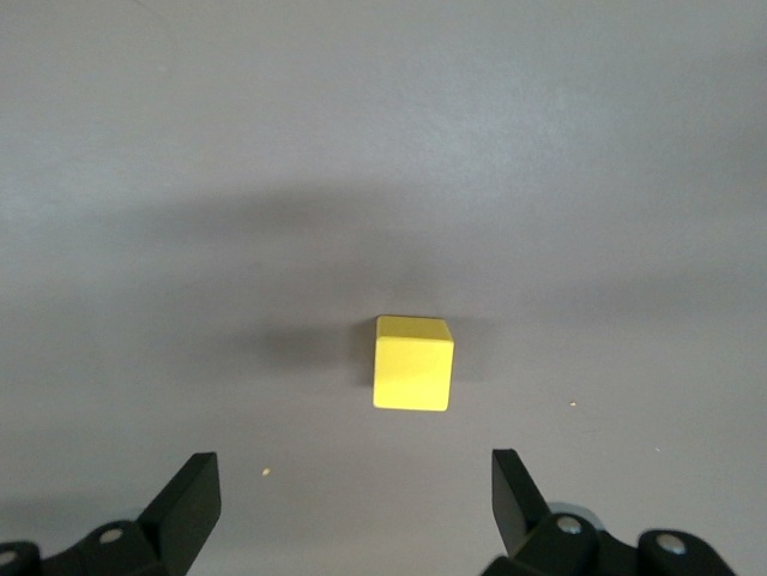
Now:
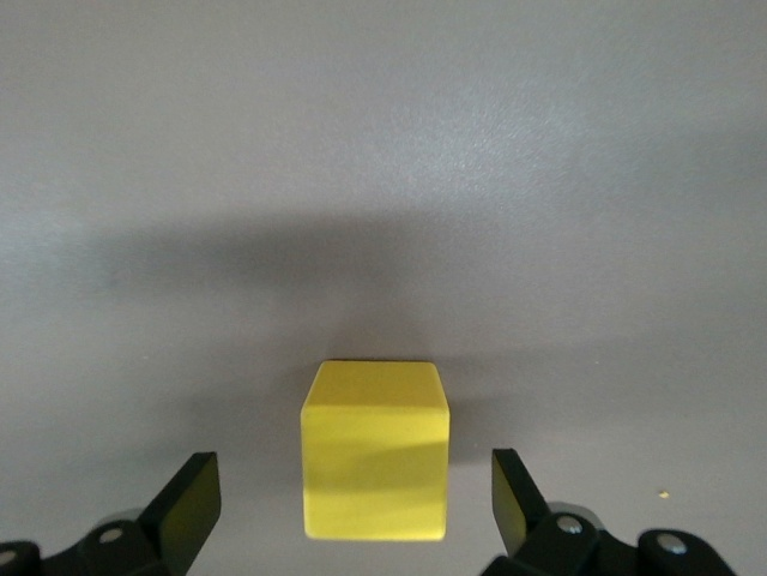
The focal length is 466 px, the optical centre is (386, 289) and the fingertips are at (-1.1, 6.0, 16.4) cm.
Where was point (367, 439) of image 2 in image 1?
[410, 354]
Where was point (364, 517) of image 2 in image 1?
[405, 396]
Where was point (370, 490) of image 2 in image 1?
[409, 381]
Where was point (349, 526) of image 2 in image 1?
[396, 400]
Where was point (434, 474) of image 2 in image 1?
[446, 373]
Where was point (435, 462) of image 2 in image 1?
[447, 367]
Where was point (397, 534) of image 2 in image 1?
[420, 406]
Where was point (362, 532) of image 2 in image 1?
[402, 404]
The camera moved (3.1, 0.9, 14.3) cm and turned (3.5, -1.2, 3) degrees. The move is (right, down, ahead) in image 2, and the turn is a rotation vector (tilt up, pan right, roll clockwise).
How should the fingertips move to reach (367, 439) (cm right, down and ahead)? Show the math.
In image 1: (410, 354)
Lens distortion: small
Corrected for the turn = (410, 354) rotated by (-3.5, 1.2, -3) degrees = (424, 382)
Shift in x = 424 - 367 = 57 px
Pixels from centre = 424 - 386 = 38 px
Depth = (focal length * move right - pixels from centre * move ahead) / shift = (466 * 3.1 - 38 * 14.3) / 57 = (1444.6 - 543.4) / 57 = 901.2 / 57 = 15.8 cm
Right of the camera = (x - centre x) * depth / focal length = (367 - 386) * 15.8 / 466 = -0.6 cm
Down from the camera = (y - centre y) * depth / focal length = (439 - 289) * 15.8 / 466 = 5.1 cm
From the fingertips = (right, down, depth) - fingertips = (-0.6, 5.1, 15.8) - (-1.1, 6.0, 16.4) = (0.5, -0.9, -0.6) cm
Between the fingers? yes
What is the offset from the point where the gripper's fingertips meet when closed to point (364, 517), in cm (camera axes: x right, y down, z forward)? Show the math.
In image 1: (405, 396)
Lens distortion: small
Corrected for the turn = (405, 396) rotated by (-3.5, 1.2, -3) degrees = (422, 425)
Shift in y = 425 - 517 = -92 px
Pixels from centre = 425 - 289 = 136 px
Depth = (focal length * move down - pixels from centre * move ahead) / shift = (466 * 0.9 - 136 * 14.3) / (-92) = (419.4 - 1944.8) / (-92) = -1525.4 / (-92) = 16.6 cm
Right of the camera = (x - centre x) * depth / focal length = (364 - 386) * 16.6 / 466 = -0.8 cm
Down from the camera = (y - centre y) * depth / focal length = (517 - 289) * 16.6 / 466 = 8.1 cm
From the fingertips = (right, down, depth) - fingertips = (-0.8, 8.1, 16.6) - (-1.1, 6.0, 16.4) = (0.3, 2.1, 0.2) cm
Between the fingers? no
